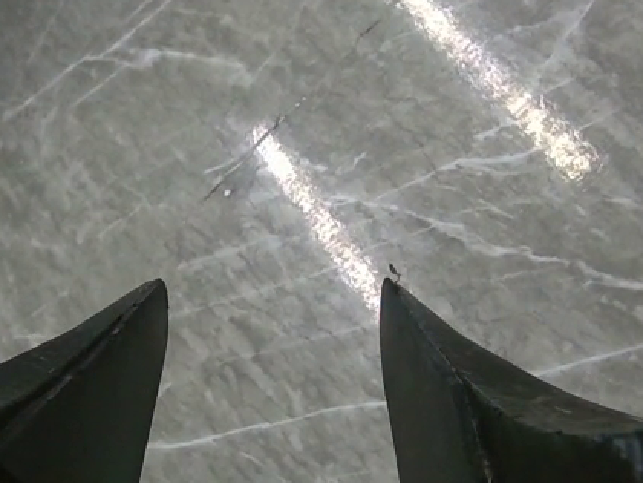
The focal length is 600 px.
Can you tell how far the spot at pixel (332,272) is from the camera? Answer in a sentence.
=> The depth at the spot at pixel (332,272) is 334 mm.
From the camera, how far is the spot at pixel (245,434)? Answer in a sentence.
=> The estimated depth of the spot at pixel (245,434) from the camera is 354 mm.
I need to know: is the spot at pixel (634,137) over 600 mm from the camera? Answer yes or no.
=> No
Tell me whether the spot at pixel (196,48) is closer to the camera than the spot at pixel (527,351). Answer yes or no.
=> No
